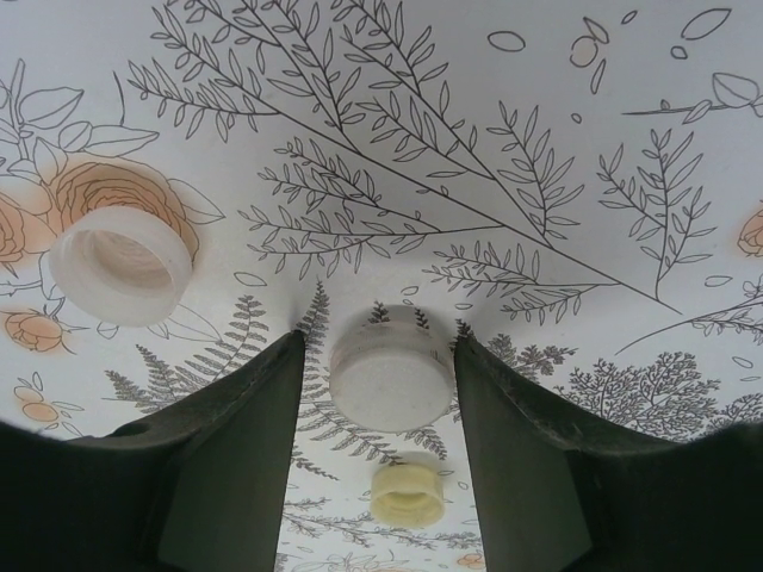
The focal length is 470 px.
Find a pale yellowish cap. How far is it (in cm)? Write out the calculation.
Position in the image: (407, 491)
Edge pixels: (371, 496), (442, 496)
Span in the image = 442 - 371 = 71 px
Actual span ≈ 2.9 cm
Depth = focal length · actual span / span in the image = 470 · 2.9 / 71 = 19.2 cm
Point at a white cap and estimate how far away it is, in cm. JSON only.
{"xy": [121, 262], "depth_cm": 13.3}
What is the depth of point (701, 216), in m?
0.120
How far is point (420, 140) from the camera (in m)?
0.110
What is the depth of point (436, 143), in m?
0.111
